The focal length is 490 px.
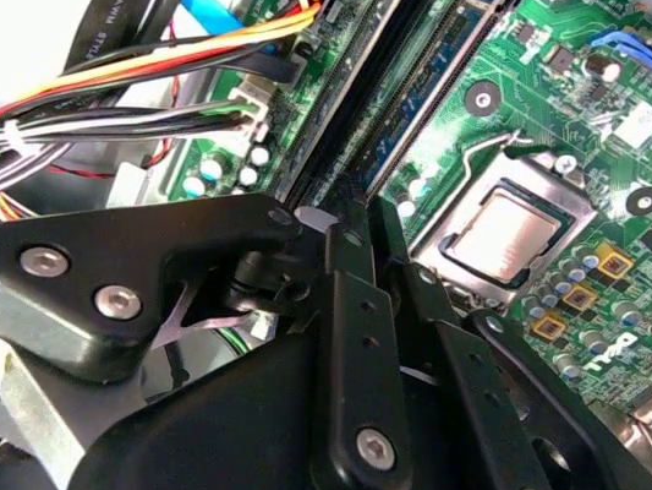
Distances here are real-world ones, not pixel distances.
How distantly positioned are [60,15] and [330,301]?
0.154 meters

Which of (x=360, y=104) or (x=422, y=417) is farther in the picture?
(x=360, y=104)

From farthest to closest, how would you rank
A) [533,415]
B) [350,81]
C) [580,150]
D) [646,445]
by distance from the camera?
[646,445] > [580,150] > [350,81] > [533,415]

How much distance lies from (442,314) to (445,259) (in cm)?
7.9

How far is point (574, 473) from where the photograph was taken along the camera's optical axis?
0.092 m

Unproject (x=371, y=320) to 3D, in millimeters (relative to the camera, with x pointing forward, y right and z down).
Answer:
(90, 8, 14)

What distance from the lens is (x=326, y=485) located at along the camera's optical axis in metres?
0.061

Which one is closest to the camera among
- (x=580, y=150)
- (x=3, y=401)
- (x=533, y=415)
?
(x=3, y=401)

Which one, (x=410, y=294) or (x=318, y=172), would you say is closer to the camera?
(x=410, y=294)

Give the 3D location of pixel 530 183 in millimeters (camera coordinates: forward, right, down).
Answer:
(171, 72, -22)

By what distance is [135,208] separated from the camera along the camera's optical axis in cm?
9.0

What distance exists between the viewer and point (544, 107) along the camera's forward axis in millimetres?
162

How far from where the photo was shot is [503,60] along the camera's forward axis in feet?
0.508

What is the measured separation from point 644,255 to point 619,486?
0.137m

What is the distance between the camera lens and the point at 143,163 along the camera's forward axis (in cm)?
18.9

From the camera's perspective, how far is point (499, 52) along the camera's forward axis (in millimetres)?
154

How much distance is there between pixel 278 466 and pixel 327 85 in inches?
4.87

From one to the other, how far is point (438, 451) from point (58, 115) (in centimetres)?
11.3

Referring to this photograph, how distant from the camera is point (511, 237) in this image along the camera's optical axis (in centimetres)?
18.3

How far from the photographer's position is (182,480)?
55 mm

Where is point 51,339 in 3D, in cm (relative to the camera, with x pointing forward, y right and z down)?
(6.7, -3.8, 1.3)

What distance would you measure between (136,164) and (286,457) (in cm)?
15.6
